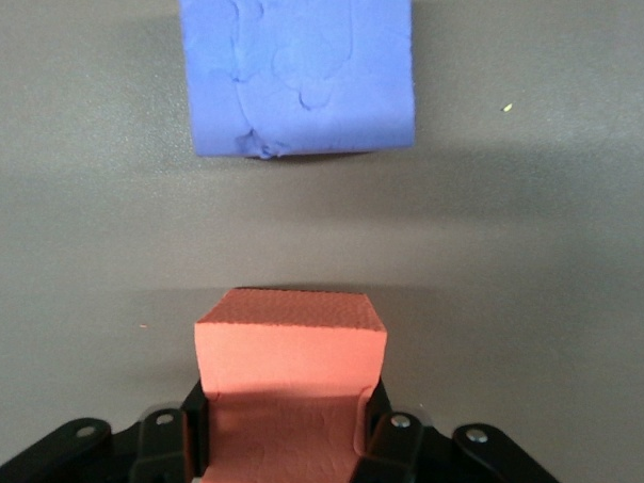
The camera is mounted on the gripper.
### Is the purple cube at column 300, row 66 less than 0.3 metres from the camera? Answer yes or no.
Yes.

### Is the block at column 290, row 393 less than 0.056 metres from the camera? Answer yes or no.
No.

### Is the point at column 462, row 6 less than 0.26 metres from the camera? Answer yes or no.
Yes.

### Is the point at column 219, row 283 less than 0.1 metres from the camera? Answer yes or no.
No.

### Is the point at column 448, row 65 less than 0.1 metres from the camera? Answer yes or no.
No.

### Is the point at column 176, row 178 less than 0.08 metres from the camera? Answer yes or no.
No.

